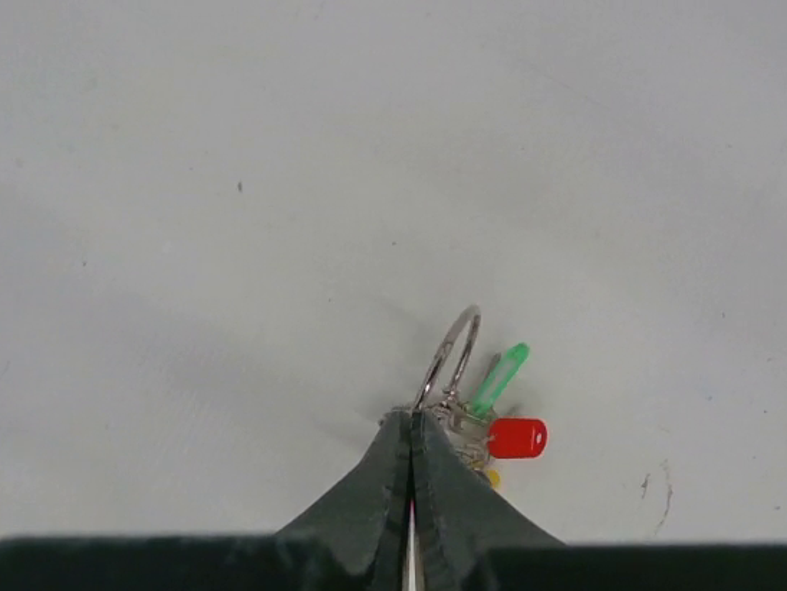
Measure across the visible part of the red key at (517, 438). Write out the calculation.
Real size ≈ 3.3 cm
Edge pixels: (489, 438), (546, 438)
Size in the image = 546 - 489 = 57 px
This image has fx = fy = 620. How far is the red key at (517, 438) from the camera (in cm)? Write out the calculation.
Distance from the camera = focal length × real size / size in the image = 620 × 3.3 / 57 = 35.9 cm
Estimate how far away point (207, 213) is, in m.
0.374
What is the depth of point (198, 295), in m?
0.365
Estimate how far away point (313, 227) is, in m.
0.379
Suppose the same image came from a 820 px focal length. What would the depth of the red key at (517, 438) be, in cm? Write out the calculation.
Distance from the camera = focal length × real size / size in the image = 820 × 3.3 / 57 = 47.5 cm
